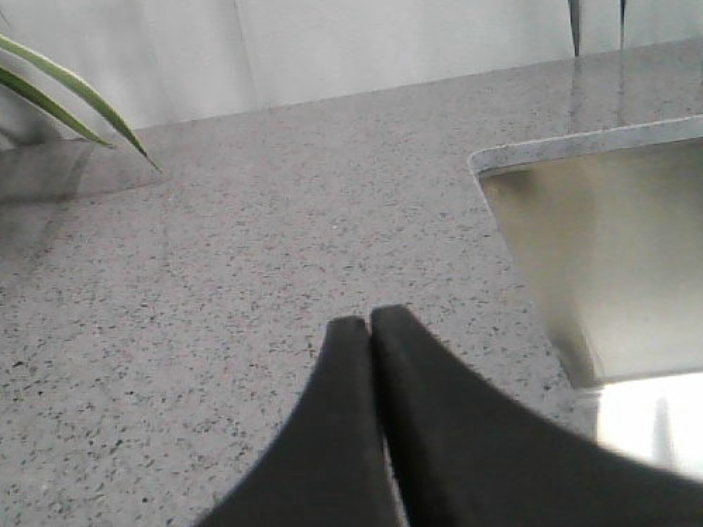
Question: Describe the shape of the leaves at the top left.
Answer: Long, narrow and pointed

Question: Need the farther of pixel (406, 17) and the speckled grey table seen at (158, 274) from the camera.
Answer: pixel (406, 17)

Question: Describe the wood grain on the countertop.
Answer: The countertop has no wood grain; it has a speckled, stone-like surface.

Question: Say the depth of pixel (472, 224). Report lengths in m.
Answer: 0.368

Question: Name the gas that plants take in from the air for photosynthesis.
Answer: Carbon dioxide

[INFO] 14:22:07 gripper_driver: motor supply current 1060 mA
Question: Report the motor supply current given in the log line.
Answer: 1060 mA

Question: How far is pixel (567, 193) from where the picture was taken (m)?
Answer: 0.455

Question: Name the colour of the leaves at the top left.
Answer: Green

